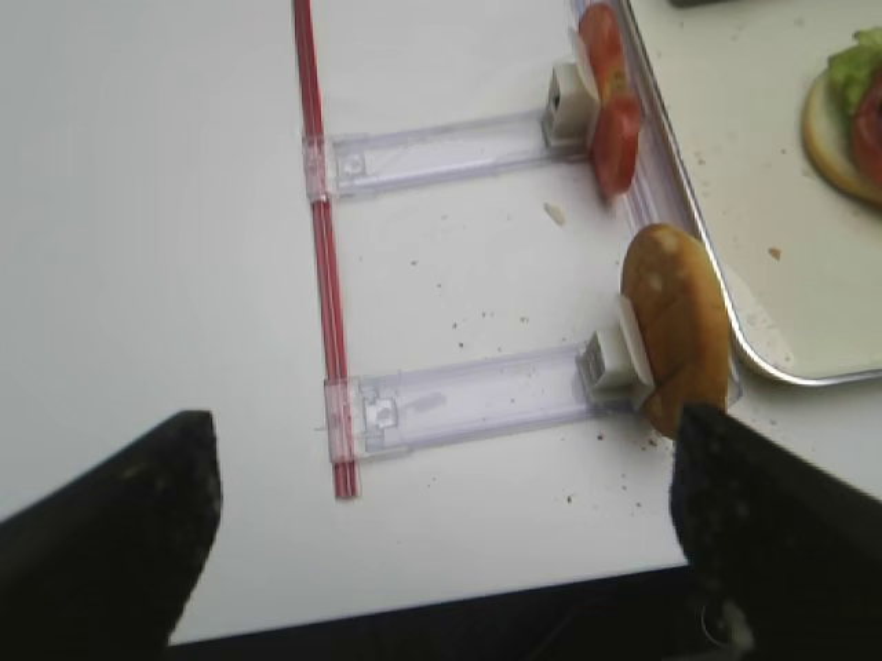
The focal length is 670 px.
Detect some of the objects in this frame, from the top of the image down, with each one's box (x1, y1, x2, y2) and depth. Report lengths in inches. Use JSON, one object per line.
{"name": "red rod", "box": [292, 0, 360, 500], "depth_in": 12.1}
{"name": "metal tray", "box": [624, 0, 882, 386], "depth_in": 13.3}
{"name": "red tomato slice", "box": [579, 3, 627, 103], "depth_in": 12.8}
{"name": "green lettuce", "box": [828, 28, 882, 117], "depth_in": 13.5}
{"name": "white plastic block", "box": [542, 63, 599, 146], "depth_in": 13.4}
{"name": "red tomato slice", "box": [590, 92, 641, 200], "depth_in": 12.5}
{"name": "clear plastic rail", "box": [305, 110, 586, 201], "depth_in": 14.7}
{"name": "white plastic block", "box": [582, 295, 655, 409], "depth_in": 10.9}
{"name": "clear plastic rail", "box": [325, 343, 634, 463], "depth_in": 12.6}

